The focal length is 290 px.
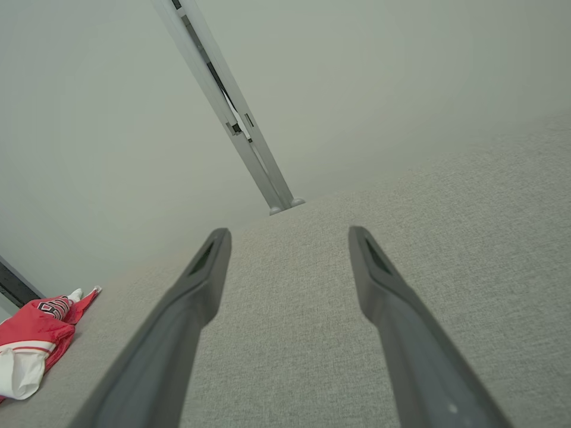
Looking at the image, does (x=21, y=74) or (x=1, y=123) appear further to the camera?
(x=1, y=123)

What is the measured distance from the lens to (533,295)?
0.665 feet

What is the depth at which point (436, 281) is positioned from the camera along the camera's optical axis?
244 millimetres

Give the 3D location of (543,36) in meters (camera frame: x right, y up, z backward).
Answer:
(0.528, 0.363, -0.585)

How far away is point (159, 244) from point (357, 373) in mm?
842

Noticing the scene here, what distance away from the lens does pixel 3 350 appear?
407 mm

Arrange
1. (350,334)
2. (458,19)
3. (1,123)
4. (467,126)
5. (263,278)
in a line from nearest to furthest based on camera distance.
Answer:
(350,334) < (263,278) < (458,19) < (467,126) < (1,123)

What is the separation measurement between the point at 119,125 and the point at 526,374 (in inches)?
34.26

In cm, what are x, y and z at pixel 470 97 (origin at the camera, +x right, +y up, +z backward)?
(41.1, 26.0, -65.3)

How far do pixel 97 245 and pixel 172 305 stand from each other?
104.9 cm

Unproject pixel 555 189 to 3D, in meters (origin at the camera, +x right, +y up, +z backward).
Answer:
(0.250, 0.023, -0.270)

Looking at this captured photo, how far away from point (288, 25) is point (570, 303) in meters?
0.64

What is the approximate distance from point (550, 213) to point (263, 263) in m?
0.29

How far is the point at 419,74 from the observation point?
638mm

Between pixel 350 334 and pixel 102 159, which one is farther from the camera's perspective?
pixel 102 159

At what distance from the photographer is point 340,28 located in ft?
1.99

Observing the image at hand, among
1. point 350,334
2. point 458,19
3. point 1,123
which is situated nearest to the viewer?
point 350,334

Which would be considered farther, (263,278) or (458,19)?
(458,19)

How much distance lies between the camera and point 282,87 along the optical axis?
67.1 cm

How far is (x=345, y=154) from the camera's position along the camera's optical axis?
29.10 inches

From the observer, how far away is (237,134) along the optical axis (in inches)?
29.00

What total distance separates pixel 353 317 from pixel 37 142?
3.142 ft

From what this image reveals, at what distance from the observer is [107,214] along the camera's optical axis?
88.0cm
